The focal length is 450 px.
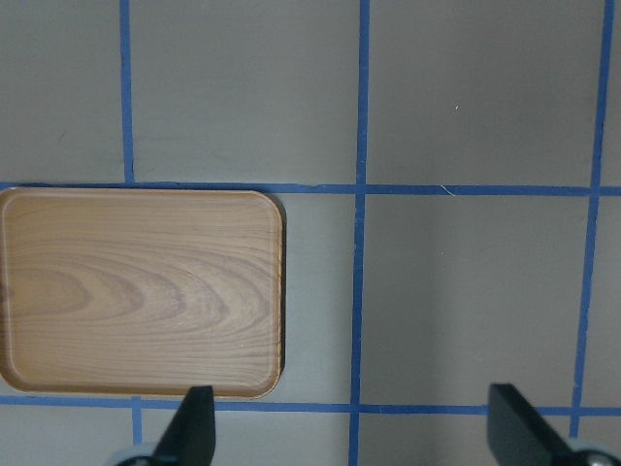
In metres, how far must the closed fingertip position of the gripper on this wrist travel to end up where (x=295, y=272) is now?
0.323

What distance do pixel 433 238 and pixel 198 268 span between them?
0.828ft

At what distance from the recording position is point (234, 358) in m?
0.492

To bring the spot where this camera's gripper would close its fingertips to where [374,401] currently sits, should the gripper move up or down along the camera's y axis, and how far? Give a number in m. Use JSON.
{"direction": "down", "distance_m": 0.129}

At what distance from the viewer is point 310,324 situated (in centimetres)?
48.7

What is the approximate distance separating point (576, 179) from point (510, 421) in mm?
413

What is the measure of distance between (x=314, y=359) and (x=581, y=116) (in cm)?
37.7

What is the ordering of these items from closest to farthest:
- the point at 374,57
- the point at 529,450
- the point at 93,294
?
the point at 529,450, the point at 374,57, the point at 93,294

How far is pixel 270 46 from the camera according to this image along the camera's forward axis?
17.99 inches

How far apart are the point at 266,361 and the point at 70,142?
31.3cm

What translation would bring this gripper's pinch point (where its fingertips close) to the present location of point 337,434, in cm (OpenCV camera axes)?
(1.3, 16.7, 34.0)

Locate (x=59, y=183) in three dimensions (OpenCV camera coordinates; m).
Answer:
(-0.271, -0.052, 0.475)

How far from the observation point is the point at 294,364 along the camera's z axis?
0.493m

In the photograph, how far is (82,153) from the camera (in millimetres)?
472

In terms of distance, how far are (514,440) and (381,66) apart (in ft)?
1.315

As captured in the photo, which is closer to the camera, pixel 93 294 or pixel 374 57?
pixel 374 57

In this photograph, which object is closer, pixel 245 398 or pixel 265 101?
pixel 265 101

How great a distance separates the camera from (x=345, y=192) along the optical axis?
47.2cm

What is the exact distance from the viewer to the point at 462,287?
48.0cm

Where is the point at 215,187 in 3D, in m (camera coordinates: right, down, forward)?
(-0.104, -0.047, 0.473)

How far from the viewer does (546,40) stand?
45.1 cm

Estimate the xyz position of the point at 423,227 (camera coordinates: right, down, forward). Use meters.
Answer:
(0.115, -0.005, 0.474)

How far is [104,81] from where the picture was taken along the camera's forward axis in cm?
46.3

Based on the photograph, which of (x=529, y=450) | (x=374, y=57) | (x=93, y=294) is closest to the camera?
(x=529, y=450)

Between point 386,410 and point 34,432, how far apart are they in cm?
39.9

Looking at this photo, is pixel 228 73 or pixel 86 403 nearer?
pixel 228 73

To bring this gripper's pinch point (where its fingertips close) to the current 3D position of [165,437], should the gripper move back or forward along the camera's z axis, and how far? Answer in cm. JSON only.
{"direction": "back", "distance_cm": 4.4}
